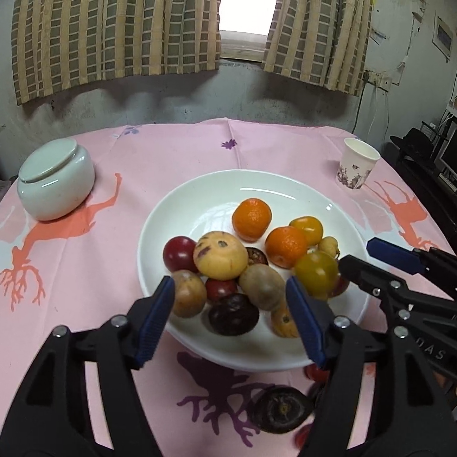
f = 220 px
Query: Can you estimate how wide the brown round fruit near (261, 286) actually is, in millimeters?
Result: 32 millimeters.
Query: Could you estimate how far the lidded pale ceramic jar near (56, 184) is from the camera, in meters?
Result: 0.216 meters.
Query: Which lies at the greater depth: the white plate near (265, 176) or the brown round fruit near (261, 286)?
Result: The white plate.
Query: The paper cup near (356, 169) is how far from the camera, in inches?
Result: 12.4 inches.
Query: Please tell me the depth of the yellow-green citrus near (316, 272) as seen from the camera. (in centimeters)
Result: 16.6 centimeters.
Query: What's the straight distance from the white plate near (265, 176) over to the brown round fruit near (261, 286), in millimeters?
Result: 187 millimeters.
